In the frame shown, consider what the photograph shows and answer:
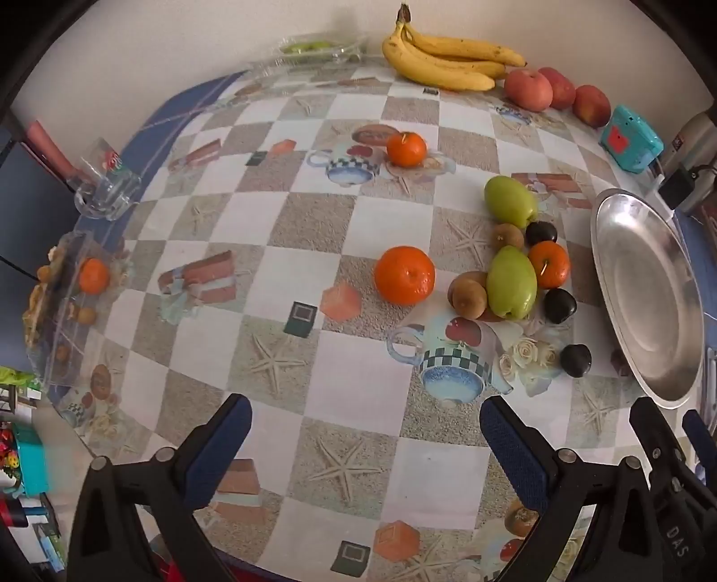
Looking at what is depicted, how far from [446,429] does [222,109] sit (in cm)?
50.9

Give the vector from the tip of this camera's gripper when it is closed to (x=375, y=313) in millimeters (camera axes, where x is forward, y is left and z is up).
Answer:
(63, -9, 36)

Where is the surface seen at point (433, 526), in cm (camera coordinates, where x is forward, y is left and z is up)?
(14.5, -4.8, -14.6)

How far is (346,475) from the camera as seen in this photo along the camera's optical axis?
16.3cm

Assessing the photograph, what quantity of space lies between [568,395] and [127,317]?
1.375ft

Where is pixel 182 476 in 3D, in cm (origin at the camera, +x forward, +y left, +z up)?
(5.5, 5.1, -4.5)

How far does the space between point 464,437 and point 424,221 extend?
0.168m

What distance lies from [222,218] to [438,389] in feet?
0.806

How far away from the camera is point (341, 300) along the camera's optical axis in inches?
7.83

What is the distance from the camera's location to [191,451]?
0.065 metres

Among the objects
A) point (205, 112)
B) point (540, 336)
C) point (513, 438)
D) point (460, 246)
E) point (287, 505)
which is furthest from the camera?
point (205, 112)

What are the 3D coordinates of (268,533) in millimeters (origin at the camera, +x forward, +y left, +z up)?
(149, 71, -164)

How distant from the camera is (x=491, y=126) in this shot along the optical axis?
24.4 centimetres

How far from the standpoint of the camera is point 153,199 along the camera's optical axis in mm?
261

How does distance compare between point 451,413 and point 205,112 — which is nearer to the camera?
point 451,413

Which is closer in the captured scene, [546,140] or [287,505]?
[287,505]

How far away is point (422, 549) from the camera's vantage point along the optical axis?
5.50 inches

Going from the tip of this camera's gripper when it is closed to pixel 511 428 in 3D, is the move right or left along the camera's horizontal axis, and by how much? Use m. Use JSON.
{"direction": "right", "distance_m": 0.049}

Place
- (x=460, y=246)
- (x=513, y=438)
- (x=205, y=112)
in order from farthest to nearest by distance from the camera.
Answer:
1. (x=205, y=112)
2. (x=460, y=246)
3. (x=513, y=438)

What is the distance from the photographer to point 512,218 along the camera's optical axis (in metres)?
0.185

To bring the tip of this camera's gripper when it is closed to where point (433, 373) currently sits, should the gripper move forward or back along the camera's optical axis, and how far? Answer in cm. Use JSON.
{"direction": "forward", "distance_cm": 4.8}

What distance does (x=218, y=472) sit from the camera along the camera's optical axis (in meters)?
0.071

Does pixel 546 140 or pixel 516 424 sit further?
pixel 546 140

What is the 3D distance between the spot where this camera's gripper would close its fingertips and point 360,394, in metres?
0.051

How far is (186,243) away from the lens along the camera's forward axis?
0.231 metres

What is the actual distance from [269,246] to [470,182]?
192 mm

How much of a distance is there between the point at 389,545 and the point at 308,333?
0.167m
